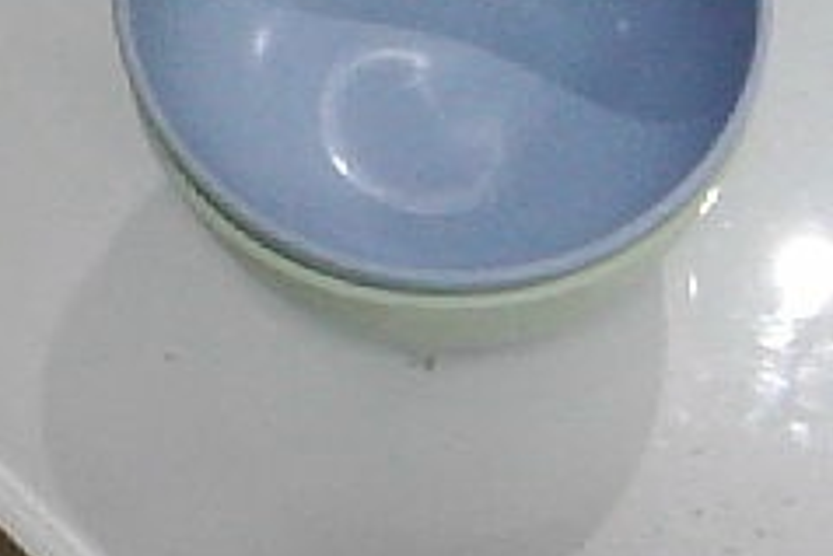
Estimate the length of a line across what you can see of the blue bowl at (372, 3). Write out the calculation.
Actual size ≈ 13.4 cm
Endpoints: (117, 3), (761, 3)
Apparent size = 761 - 117 = 644 px
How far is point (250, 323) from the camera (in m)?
0.403
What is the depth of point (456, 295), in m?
0.342
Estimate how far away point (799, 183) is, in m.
0.424
